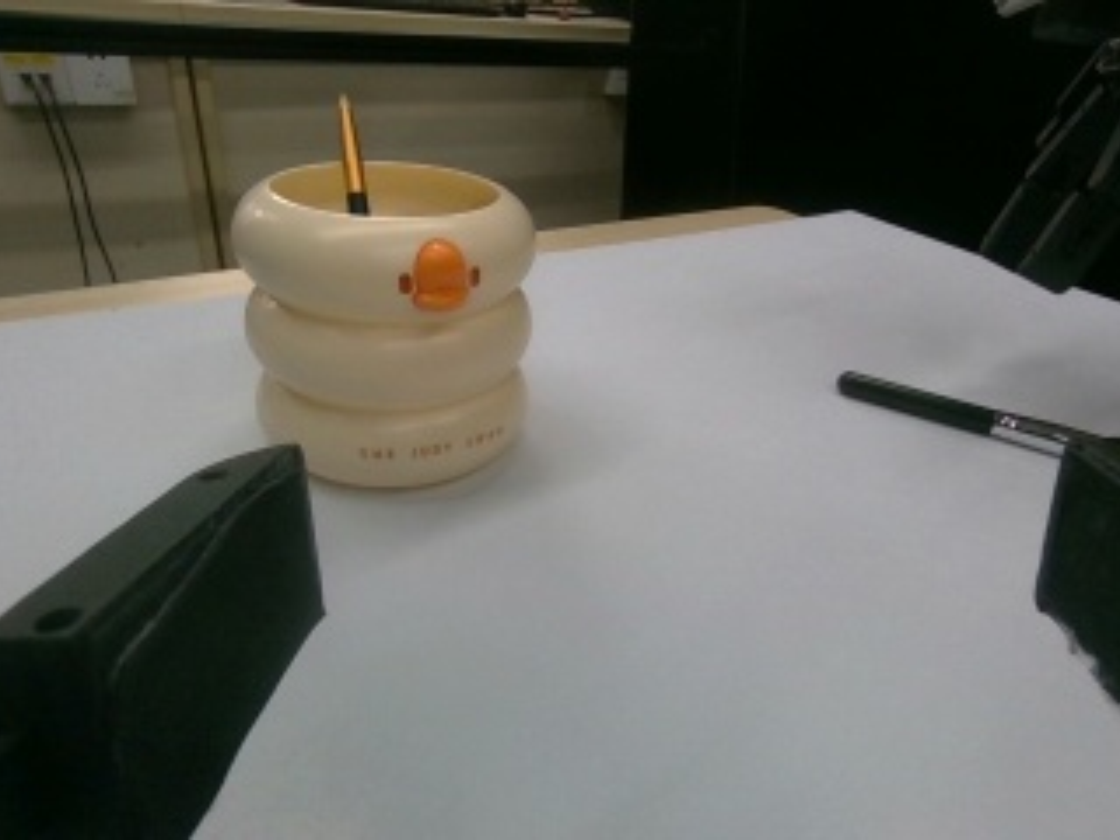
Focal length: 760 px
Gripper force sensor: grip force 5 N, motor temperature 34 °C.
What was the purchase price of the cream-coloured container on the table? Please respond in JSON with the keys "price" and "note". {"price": null, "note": "The purchase price cannot be determined from the photograph."}
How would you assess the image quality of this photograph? The image is somewhat soft and grainy, with dim lighting.
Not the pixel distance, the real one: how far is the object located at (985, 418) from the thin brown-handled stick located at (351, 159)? About 0.298 m.
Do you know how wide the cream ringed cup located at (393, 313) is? About 0.097 m.
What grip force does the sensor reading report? A grip force of 5 N.
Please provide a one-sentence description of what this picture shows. A cream-coloured ringed container with an orange beak-like decoration stands on a white-covered table with a slender pointed item inside it, while a dark pen-like object lies to the right and black gripper jaws appear in the foreground.
